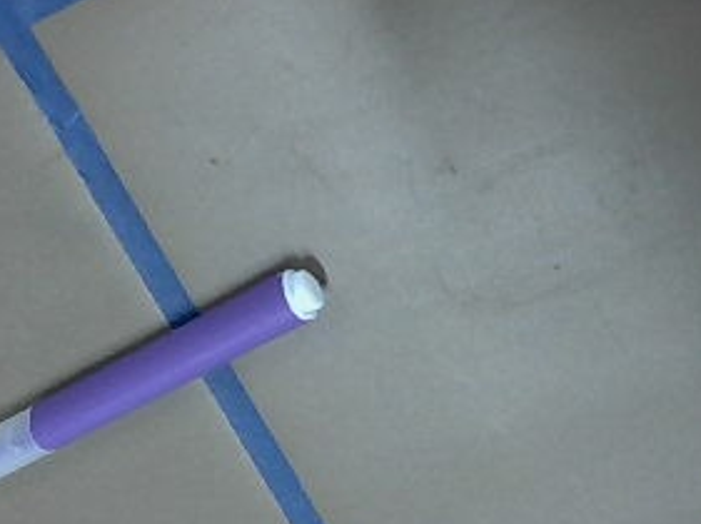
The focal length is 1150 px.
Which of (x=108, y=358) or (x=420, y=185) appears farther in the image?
(x=108, y=358)

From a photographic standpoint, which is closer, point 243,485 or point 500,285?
point 500,285

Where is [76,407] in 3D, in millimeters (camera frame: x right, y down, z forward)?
(-80, 42, 336)

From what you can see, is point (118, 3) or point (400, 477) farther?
point (400, 477)

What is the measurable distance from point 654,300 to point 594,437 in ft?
0.153

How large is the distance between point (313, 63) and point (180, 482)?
0.464ft

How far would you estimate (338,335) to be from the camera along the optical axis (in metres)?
0.328

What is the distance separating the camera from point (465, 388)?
331mm

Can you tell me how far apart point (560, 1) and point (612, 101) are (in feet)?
0.095

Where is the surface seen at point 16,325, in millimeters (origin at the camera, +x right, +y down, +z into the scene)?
(-98, 19, 340)

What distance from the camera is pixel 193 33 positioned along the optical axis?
29.5 cm

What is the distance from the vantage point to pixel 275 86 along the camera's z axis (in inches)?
11.75

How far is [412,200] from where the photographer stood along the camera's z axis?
0.307 metres

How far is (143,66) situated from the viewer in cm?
30.0

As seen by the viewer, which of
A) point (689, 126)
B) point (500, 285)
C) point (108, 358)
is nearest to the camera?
point (689, 126)

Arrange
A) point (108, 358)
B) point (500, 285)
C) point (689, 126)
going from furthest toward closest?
1. point (108, 358)
2. point (500, 285)
3. point (689, 126)

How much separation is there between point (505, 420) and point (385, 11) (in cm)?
12.3

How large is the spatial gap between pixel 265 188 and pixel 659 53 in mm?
108

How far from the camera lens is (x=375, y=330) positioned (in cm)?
32.6

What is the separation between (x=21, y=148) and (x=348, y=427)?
0.403 ft

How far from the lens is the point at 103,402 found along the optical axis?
33.3cm

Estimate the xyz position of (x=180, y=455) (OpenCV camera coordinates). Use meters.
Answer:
(-0.052, 0.059, 0.353)

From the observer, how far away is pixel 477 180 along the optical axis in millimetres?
303
